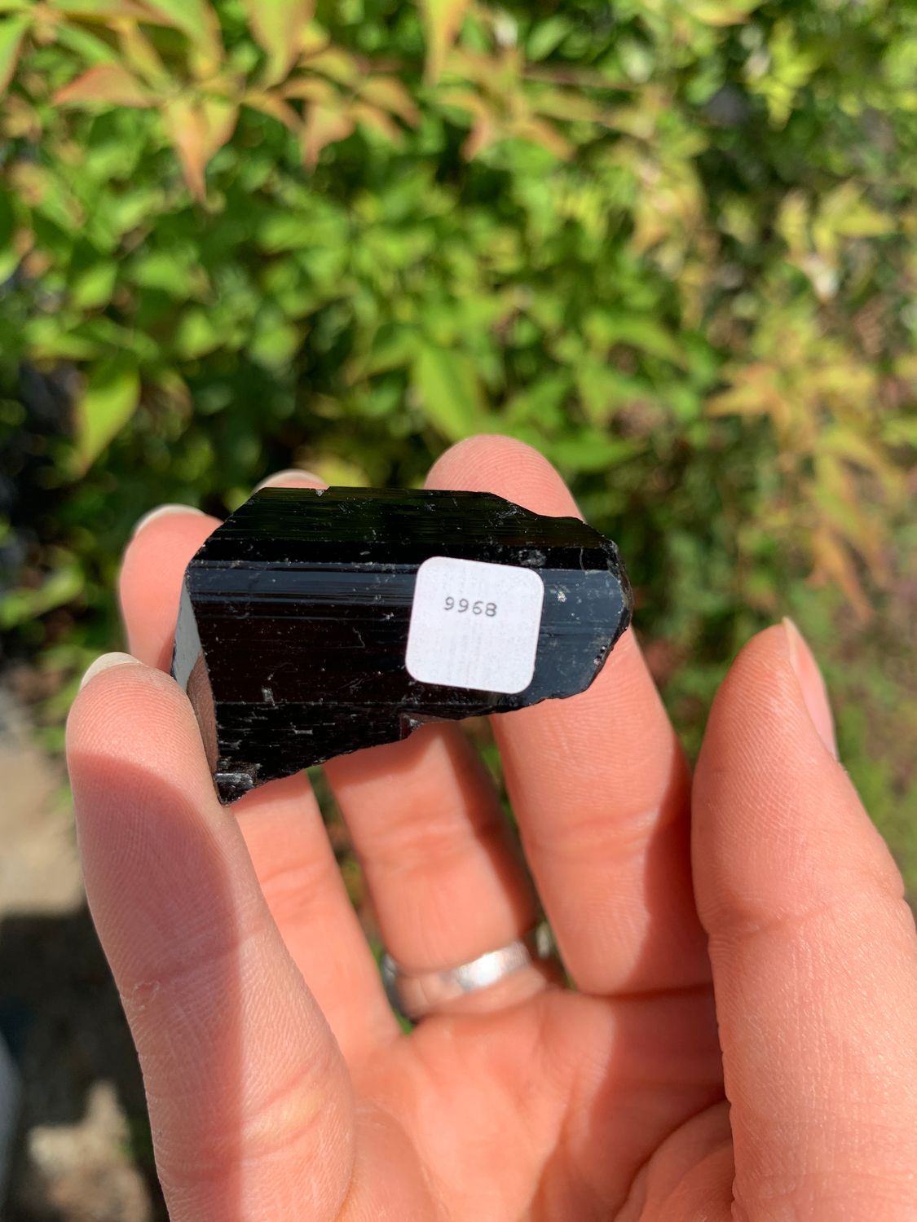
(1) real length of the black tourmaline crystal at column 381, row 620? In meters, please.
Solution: 0.049
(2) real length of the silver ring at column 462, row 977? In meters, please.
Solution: 0.023
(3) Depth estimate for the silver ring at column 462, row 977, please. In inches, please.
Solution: 6.2
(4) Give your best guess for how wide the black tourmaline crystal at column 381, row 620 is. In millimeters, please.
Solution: 27
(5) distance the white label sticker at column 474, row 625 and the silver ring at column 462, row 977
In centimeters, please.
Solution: 5.6
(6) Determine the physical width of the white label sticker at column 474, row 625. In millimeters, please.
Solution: 14
